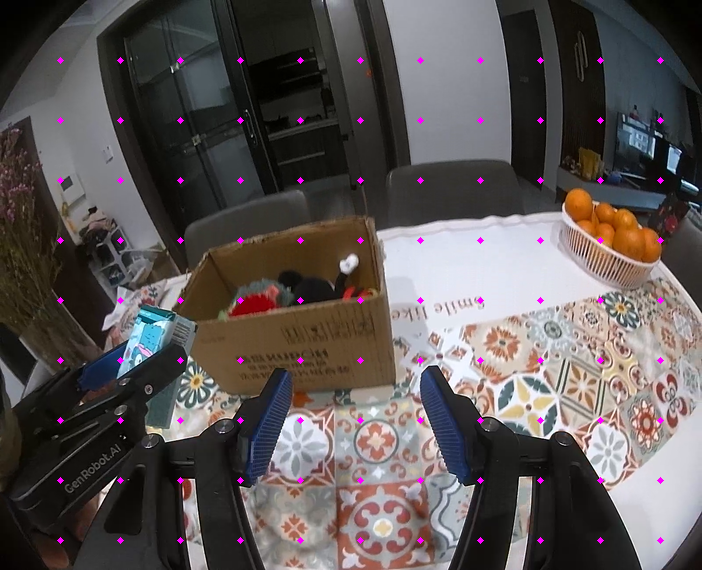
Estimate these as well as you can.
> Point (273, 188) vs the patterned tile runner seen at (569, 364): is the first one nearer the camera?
no
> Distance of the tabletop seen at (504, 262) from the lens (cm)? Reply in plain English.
It's 43.5 cm away.
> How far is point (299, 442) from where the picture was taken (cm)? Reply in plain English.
Close to 27.8 cm.
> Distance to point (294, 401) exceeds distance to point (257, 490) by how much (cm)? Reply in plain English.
8.2 cm.
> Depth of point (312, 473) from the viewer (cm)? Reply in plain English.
Approximately 24.7 cm.
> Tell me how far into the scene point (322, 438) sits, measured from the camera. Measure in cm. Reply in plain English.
Its depth is about 27.8 cm.
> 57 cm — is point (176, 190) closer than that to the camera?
no
